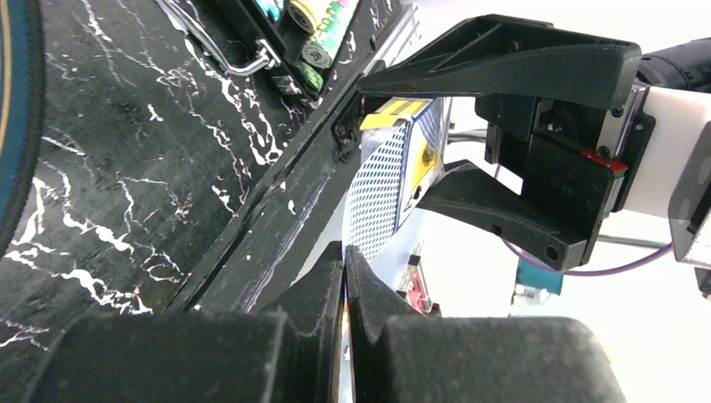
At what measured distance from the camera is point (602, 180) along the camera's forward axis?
0.165 metres

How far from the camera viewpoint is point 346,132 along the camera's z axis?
561 mm

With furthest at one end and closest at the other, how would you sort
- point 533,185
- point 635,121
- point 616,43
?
1. point 533,185
2. point 635,121
3. point 616,43

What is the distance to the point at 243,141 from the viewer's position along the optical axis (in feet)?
1.254

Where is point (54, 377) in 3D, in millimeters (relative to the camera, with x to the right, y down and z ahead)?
(-25, 15, 31)

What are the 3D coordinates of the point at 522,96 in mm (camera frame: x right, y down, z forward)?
(94, -58, 194)

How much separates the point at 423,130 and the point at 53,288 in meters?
0.267

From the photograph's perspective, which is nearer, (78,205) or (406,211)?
(406,211)

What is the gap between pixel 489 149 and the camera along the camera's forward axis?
24.5 cm

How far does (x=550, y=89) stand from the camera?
153 millimetres

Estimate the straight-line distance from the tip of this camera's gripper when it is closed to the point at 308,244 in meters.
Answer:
0.371

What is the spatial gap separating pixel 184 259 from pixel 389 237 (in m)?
0.234

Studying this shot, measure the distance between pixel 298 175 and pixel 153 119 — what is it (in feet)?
0.690

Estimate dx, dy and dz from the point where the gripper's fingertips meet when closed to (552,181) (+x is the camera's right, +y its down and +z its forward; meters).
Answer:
(0.111, -0.030, 0.043)

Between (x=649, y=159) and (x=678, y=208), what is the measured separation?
24 mm

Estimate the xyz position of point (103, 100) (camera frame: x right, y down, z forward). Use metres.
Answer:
(-0.177, -0.075, 0.258)

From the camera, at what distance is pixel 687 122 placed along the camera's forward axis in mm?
141

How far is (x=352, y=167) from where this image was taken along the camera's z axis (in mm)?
593

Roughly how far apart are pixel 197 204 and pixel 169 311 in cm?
10.2

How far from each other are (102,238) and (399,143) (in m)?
0.242

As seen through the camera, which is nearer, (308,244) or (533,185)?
(533,185)

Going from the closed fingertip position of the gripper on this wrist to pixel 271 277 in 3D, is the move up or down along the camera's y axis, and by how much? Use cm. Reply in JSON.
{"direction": "down", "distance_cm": 7.2}

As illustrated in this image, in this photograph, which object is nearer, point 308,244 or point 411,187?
point 411,187

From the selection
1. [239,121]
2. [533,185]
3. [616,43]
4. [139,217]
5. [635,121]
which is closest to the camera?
[616,43]

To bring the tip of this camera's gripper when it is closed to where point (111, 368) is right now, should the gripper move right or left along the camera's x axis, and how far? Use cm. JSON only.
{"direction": "left", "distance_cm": 1.8}

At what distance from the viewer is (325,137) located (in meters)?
0.521

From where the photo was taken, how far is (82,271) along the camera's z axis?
26.2 cm
